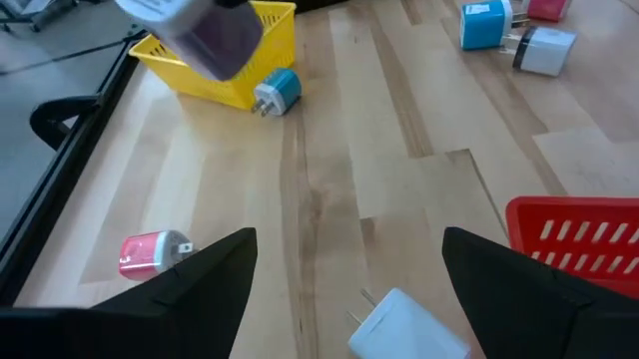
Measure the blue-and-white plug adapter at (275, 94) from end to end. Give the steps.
True span ≈ 4.7 cm
Edges: (260, 110), (296, 74)
Span in pixels = √((296 - 260)² + (110 - 74)²) = 51 px
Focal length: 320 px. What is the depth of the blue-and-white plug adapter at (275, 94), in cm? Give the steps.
Distance = focal length × true span / span in pixels = 320 × 4.7 / 51 = 29.5 cm
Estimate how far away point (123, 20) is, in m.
2.947
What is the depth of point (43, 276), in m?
0.252
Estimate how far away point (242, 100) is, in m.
0.307
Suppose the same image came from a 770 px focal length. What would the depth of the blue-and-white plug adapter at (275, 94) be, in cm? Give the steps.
Distance = focal length × true span / span in pixels = 770 × 4.7 / 51 = 71.0 cm
